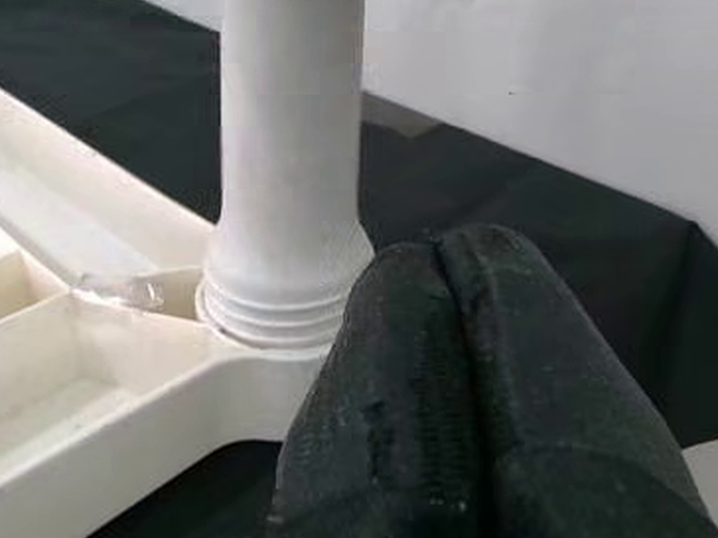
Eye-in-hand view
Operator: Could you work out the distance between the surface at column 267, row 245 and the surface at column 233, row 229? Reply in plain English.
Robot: Approximately 1.1 cm.
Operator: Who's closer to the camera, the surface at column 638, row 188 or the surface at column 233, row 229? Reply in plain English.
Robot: The closer one is the surface at column 233, row 229.
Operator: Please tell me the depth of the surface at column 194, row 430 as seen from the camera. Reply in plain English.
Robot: Looks like 23.1 cm.
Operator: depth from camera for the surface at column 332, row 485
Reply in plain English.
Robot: Maybe 6.2 cm.
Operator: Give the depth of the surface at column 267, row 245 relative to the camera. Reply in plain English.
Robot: It's about 22.3 cm away.
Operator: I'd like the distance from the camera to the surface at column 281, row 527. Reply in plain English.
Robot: Approximately 6.4 cm.
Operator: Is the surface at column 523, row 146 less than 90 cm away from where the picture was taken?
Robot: Yes
